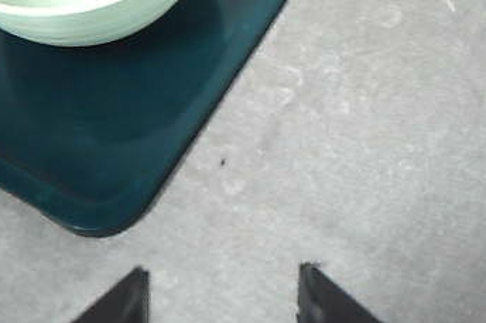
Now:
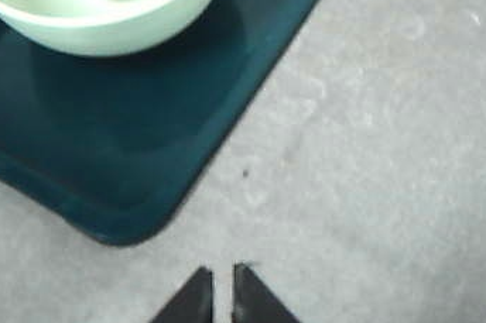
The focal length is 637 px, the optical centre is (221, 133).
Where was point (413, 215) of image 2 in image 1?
[389, 200]
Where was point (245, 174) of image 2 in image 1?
[222, 162]
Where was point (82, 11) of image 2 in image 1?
[56, 1]
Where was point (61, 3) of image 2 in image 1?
out of view
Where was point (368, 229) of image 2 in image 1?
[345, 215]
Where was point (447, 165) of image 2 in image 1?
[423, 151]
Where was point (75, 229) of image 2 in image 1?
[51, 220]
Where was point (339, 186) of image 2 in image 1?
[317, 174]
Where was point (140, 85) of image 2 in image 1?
[116, 75]
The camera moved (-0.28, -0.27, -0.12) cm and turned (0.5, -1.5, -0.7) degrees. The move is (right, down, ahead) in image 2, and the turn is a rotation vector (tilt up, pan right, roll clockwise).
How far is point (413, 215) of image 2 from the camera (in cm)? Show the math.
Match in image 1: (389, 200)
Lens distortion: small
Corrected for the turn = (389, 200) rotated by (-0.5, 1.5, 0.7) degrees = (406, 208)
Disparity in x = 406 - 413 = -7 px, too small to triangulate
Depth by eye ≈ 27.9 cm
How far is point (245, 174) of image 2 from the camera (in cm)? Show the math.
Match in image 1: (222, 162)
Lens distortion: small
Corrected for the turn = (222, 162) rotated by (-0.5, 1.5, 0.7) degrees = (238, 168)
Disparity in x = 238 - 245 = -7 px, too small to triangulate
Depth by eye ≈ 29.5 cm
